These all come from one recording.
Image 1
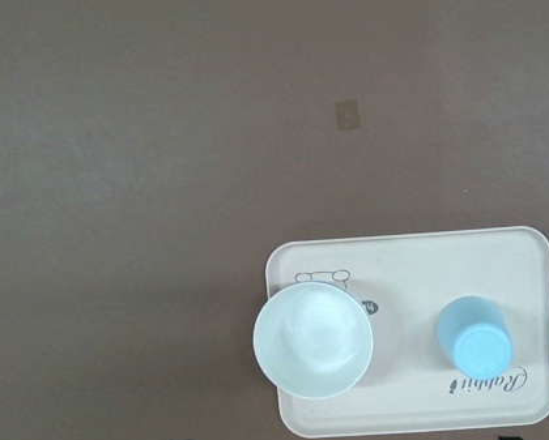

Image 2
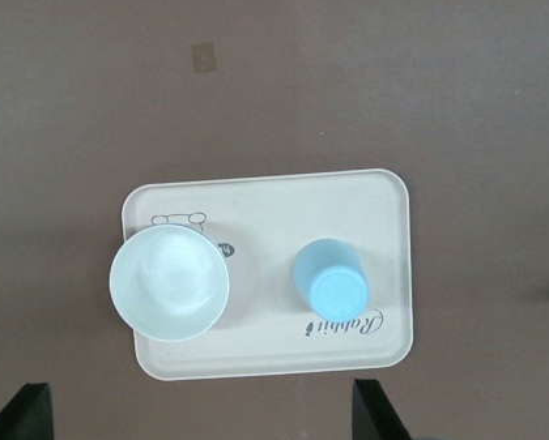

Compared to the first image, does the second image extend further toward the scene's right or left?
Right.
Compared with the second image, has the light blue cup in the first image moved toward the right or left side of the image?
Right.
